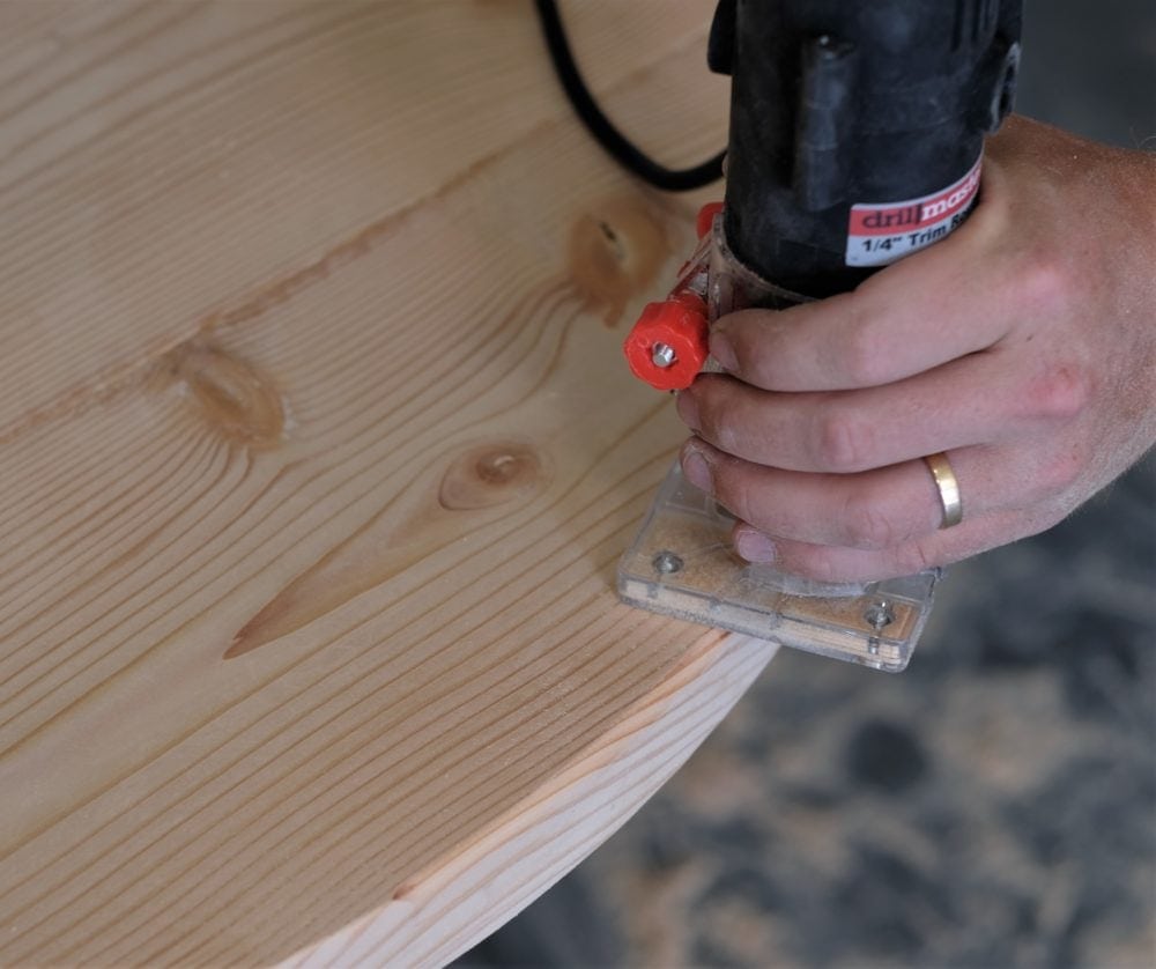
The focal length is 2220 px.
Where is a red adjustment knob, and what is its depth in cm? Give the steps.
Location: (669, 342)
Endpoints: (651, 385), (690, 291)
Span in the image = √((690 − 651)² + (385 − 291)²) = 102 px
True span ≈ 2.8 cm
Depth = focal length × true span ÷ span in the image = 2220 × 2.8 ÷ 102 = 60.9 cm
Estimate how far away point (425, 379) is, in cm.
72.5
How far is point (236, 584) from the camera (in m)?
0.665
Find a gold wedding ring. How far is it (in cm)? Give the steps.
Location: (946, 488)
Endpoints: (938, 453), (956, 524)
Span in the image = √((956 − 938)² + (524 − 453)²) = 73 px
True span ≈ 2.0 cm
Depth = focal length × true span ÷ span in the image = 2220 × 2.0 ÷ 73 = 60.8 cm
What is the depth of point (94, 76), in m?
0.790
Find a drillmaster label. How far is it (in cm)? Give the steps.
Location: (909, 222)
Endpoints: (847, 251), (978, 190)
Span in the image = √((978 − 847)² + (251 − 190)²) = 145 px
True span ≈ 3.7 cm
Depth = focal length × true span ÷ span in the image = 2220 × 3.7 ÷ 145 = 56.6 cm
